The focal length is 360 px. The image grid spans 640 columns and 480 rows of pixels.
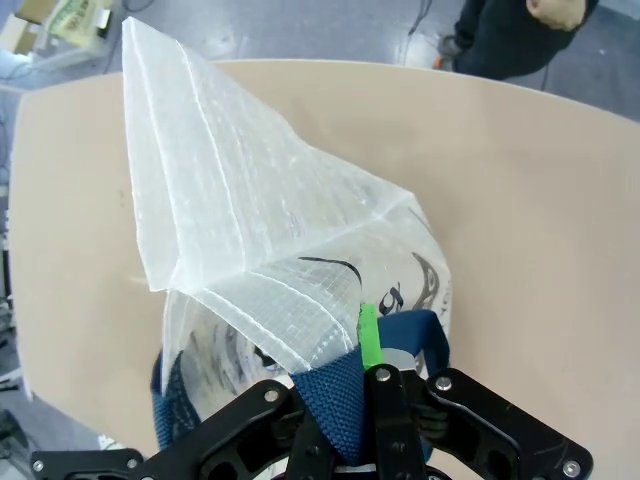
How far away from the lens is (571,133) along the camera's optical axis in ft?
1.039

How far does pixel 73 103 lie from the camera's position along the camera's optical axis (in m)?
0.487

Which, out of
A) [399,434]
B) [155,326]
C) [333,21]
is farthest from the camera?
[333,21]

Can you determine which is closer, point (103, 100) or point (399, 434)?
point (399, 434)

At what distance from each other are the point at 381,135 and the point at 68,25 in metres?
1.768

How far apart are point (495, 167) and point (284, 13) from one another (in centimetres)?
121.2

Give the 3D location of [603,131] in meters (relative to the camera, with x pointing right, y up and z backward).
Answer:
(0.327, 0.135, -0.304)

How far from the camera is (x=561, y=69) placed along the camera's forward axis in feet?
3.141

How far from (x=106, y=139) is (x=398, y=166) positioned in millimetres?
422

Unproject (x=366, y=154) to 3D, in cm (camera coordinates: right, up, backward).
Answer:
(5.6, 10.4, -38.1)

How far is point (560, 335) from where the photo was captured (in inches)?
13.01

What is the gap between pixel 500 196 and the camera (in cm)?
34.4

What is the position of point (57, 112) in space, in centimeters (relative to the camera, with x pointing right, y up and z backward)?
(-45.0, 24.3, -49.7)

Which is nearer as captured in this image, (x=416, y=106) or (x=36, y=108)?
(x=416, y=106)

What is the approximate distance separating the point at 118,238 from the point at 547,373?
1.912 feet

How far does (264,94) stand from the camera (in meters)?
0.410

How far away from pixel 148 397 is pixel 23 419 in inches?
102.96

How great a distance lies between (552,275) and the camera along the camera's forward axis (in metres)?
0.332

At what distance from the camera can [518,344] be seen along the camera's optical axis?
34.4cm

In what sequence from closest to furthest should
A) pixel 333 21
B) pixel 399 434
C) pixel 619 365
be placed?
pixel 399 434, pixel 619 365, pixel 333 21

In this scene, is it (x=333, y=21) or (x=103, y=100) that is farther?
(x=333, y=21)

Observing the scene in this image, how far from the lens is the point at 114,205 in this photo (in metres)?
0.476

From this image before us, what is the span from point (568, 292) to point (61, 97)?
803 millimetres
